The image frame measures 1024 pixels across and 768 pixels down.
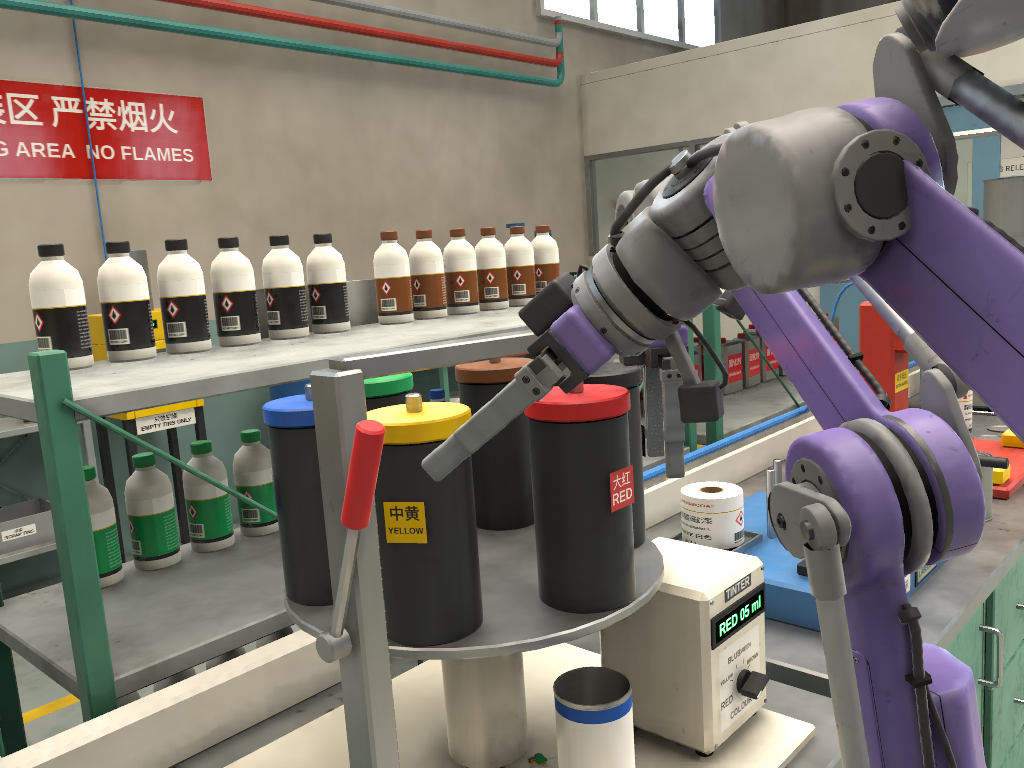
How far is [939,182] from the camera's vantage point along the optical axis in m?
0.384

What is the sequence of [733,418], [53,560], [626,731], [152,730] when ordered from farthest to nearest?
[53,560], [733,418], [152,730], [626,731]

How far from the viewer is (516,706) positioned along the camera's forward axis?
1.039 m

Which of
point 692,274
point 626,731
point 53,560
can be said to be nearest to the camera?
point 692,274

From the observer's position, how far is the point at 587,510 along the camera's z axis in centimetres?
86.1

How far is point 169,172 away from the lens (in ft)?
15.351

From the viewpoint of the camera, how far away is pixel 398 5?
5.776 m

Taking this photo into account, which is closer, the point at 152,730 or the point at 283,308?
the point at 152,730

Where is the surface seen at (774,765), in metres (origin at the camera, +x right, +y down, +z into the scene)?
(0.305, 0.443, 1.004)

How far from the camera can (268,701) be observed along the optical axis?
1.201m

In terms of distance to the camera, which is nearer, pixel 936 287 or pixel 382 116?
pixel 936 287

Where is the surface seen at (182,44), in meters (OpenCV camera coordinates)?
(-1.790, -1.844, 4.699)

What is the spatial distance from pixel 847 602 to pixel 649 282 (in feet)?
0.782

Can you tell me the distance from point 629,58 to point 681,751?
7530 millimetres

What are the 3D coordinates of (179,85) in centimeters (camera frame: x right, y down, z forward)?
(-180.6, -162.2, 469.9)

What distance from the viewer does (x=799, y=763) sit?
3.377ft

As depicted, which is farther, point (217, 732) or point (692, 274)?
point (217, 732)

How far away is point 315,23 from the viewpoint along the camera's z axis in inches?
202.44

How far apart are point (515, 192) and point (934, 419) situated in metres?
6.380

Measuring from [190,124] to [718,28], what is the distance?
19.529 ft

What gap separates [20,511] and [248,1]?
304.7 centimetres

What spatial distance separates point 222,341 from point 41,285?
33.3cm

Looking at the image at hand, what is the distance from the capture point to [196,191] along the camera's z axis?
480.4 cm
